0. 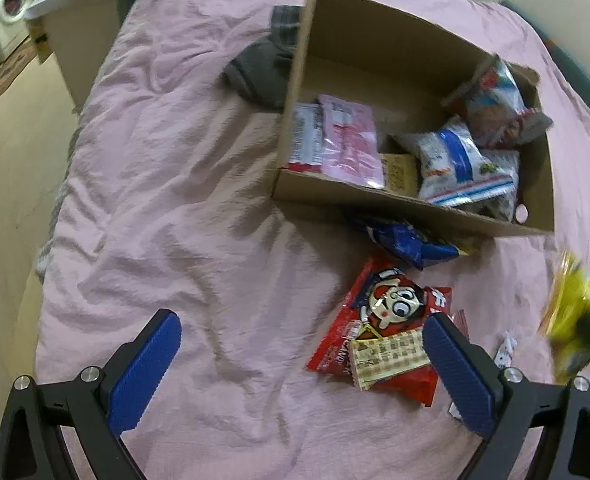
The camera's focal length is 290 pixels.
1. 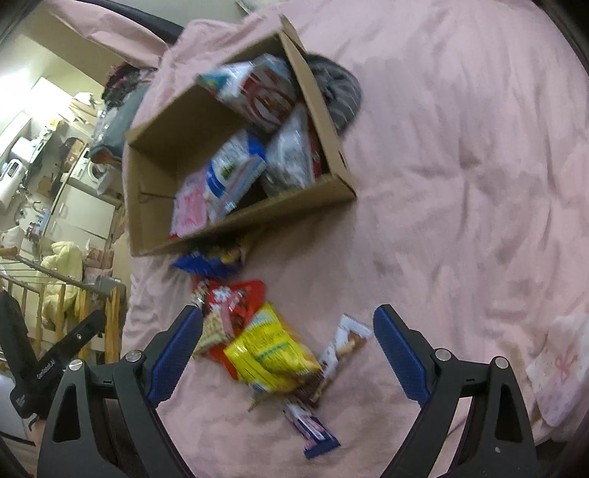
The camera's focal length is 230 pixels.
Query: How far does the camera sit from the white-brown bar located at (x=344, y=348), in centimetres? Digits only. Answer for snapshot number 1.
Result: 16.9
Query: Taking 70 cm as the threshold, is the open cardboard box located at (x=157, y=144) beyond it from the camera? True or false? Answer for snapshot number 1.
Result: false
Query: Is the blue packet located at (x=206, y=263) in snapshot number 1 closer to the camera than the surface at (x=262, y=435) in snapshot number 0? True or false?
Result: false
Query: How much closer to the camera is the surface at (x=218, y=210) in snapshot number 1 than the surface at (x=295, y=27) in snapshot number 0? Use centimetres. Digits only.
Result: 8.8
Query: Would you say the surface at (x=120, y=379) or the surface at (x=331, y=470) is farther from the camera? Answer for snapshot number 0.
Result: surface at (x=331, y=470)
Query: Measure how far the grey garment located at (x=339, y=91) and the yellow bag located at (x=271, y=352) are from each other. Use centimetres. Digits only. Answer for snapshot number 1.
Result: 29.7
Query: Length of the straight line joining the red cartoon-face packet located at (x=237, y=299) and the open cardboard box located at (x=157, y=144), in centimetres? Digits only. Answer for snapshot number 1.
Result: 27.8
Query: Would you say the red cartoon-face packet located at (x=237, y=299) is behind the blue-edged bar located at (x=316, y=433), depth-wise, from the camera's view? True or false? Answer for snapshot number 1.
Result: true
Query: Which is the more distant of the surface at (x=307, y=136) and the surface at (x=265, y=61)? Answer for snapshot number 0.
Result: surface at (x=265, y=61)
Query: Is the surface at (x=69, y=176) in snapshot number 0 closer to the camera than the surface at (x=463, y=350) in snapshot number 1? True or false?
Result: false
